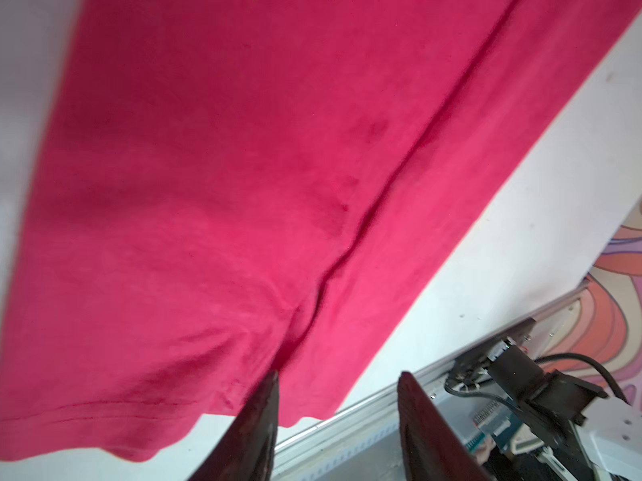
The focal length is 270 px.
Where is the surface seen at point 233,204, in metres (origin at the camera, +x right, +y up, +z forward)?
(-0.040, 0.016, 0.129)

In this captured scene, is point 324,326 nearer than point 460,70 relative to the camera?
No

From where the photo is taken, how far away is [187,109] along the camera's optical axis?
103 mm

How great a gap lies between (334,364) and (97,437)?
158 millimetres

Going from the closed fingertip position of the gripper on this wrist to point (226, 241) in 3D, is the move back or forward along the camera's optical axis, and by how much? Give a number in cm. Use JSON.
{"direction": "forward", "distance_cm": 4.1}

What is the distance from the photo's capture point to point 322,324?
7.87 inches

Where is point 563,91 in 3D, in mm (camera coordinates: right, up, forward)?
(184, 105, 190)

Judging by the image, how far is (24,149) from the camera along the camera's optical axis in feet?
0.301

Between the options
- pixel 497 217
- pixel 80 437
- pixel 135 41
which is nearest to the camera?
pixel 135 41

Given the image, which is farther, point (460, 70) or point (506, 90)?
point (506, 90)

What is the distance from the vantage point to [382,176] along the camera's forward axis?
0.155 meters

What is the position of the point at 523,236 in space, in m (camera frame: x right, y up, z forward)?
(0.222, 0.004, 0.282)

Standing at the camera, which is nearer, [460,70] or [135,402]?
[460,70]

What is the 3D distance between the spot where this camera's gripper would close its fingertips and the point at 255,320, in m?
0.089

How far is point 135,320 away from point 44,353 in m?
0.034

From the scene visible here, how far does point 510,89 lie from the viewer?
0.539ft

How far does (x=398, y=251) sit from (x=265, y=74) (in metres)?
0.137

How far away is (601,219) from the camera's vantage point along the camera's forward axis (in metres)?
0.375

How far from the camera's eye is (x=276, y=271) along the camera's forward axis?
15.8cm

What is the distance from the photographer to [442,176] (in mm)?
176

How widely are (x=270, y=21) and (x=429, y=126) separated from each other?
0.099 m

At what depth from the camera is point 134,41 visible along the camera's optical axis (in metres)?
0.089

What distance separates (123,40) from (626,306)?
2.626ft

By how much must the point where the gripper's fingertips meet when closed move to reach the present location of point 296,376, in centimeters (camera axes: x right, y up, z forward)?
(-2.4, -5.3, 12.6)

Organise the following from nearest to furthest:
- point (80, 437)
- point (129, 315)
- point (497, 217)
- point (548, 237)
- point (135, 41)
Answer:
point (135, 41) < point (129, 315) < point (80, 437) < point (497, 217) < point (548, 237)

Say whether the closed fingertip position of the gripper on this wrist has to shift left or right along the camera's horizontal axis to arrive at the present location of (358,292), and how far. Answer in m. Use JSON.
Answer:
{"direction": "right", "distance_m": 0.024}

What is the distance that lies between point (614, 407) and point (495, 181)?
309 millimetres
